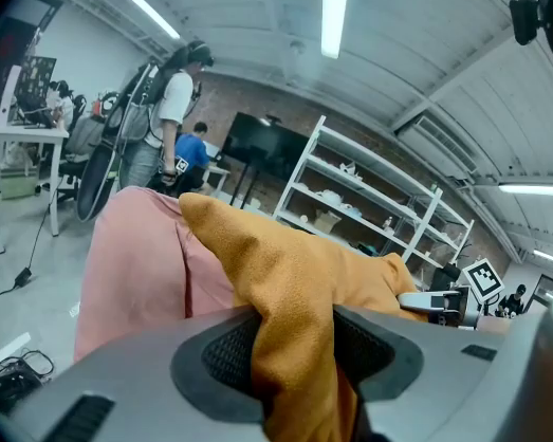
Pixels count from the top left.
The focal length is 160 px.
In terms of distance from the camera, does the spot at (237, 185) exceed the spot at (387, 225)? True or false?
true
Could you estimate how far the spot at (247, 151) is from the camera?
2.31 m
From the viewpoint of this shot, is the spot at (349, 117) under 1.6 m away? True or false?
false
From where this photo was taken, how far away is the spot at (399, 134)?
2.02 m
